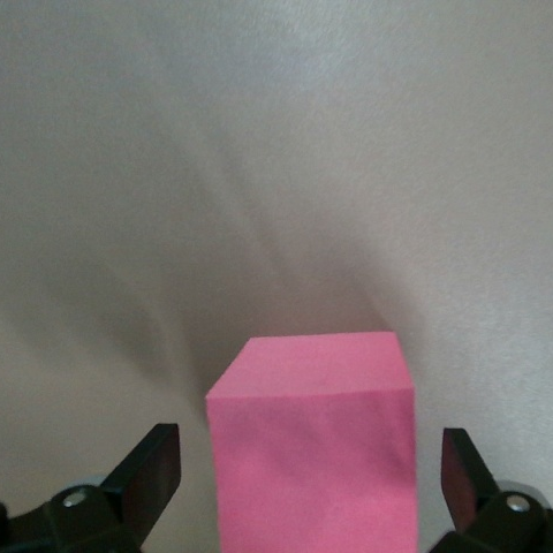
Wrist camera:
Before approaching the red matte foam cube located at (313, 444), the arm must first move 0cm right and 2cm up.
